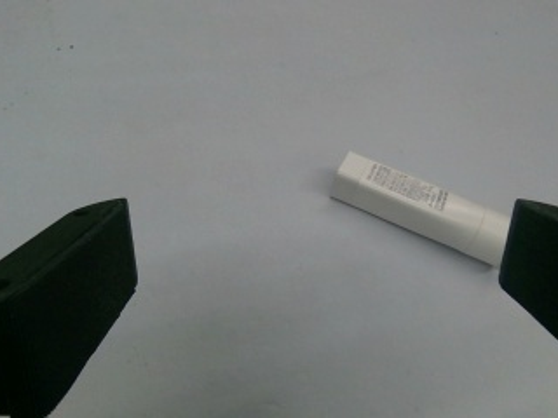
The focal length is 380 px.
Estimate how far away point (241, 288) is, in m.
0.164
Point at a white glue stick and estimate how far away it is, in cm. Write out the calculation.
Pixel: (374, 187)
Edge pixels: (412, 231), (432, 184)
Span in pixels = √((432 − 412)² + (231 − 184)²) = 51 px
Real span ≈ 2.4 cm
Depth = focal length × real span / span in pixels = 380 × 2.4 / 51 = 17.9 cm
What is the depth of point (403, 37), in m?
0.310
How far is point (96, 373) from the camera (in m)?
0.137
